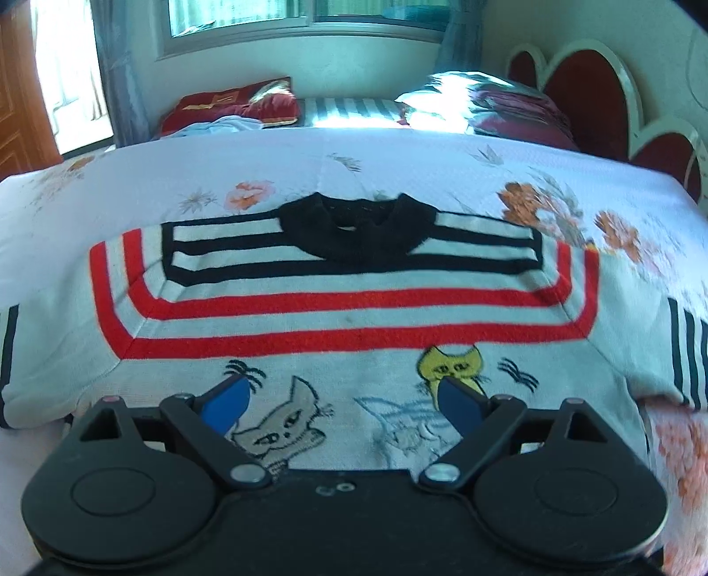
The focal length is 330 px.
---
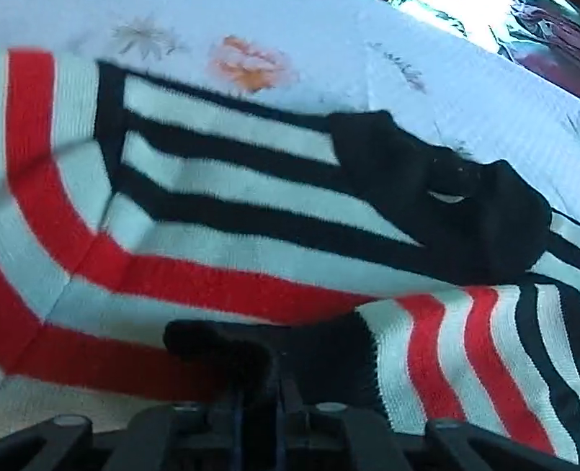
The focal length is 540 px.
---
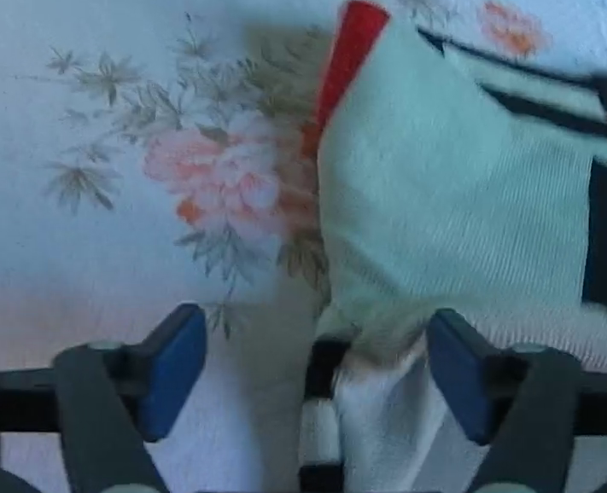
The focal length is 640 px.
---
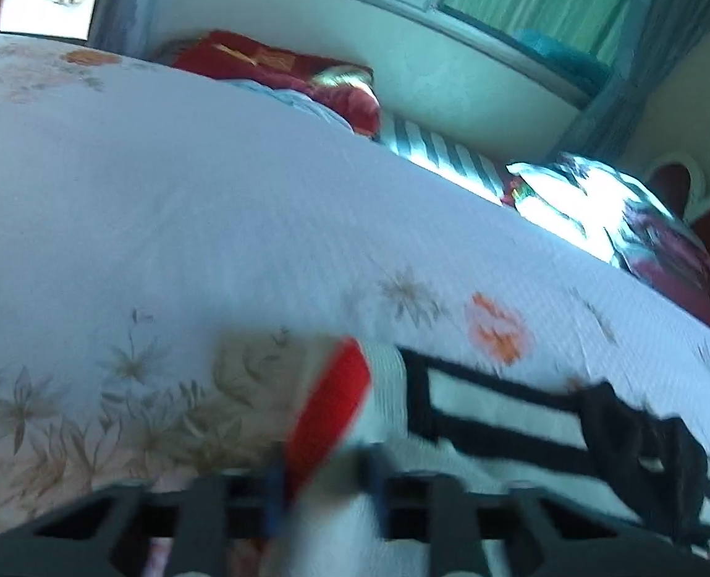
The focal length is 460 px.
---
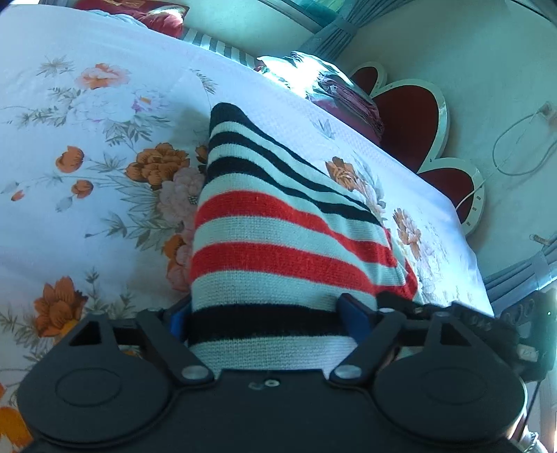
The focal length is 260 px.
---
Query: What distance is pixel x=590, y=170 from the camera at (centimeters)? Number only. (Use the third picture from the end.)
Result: 28.2
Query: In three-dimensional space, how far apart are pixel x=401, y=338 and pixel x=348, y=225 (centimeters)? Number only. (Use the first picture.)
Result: 13.5
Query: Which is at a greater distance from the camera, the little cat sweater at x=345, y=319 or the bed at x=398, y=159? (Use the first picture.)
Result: bed
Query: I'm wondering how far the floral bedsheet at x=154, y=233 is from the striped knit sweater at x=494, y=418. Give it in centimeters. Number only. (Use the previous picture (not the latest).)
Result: 19.0
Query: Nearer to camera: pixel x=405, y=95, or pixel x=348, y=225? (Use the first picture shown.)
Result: pixel x=348, y=225
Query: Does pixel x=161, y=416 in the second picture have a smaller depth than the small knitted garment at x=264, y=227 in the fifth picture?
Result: yes
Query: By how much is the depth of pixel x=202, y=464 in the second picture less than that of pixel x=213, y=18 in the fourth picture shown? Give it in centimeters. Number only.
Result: 135.1
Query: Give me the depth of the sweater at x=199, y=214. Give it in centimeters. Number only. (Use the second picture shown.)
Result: 20.6
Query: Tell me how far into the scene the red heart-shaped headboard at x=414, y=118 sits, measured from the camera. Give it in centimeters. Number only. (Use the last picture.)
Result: 113.9
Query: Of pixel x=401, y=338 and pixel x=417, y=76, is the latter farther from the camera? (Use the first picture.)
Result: yes
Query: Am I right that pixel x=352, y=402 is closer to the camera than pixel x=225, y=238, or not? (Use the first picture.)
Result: yes
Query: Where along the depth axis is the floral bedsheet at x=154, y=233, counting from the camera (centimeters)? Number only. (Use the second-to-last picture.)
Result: 21.5
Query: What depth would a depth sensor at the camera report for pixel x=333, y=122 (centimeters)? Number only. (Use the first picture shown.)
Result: 126.4
